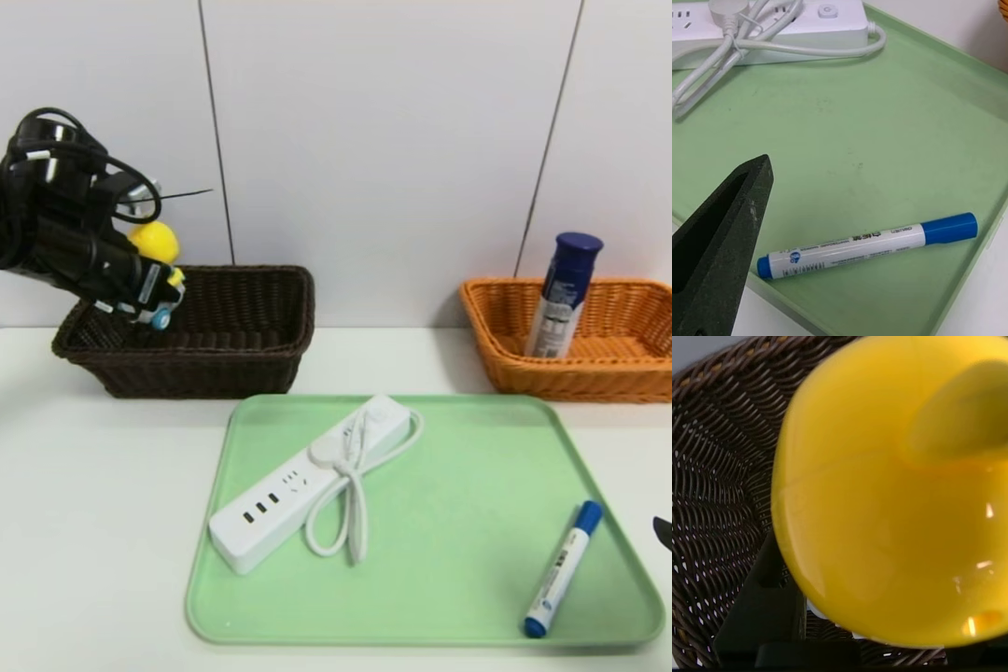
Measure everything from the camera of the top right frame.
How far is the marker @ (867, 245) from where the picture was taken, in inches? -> 10.3
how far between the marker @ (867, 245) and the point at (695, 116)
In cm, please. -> 17.8
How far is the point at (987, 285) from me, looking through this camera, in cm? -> 26.2
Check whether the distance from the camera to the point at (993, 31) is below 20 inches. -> Yes.
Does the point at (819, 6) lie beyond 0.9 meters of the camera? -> No.
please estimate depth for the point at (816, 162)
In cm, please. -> 31.7
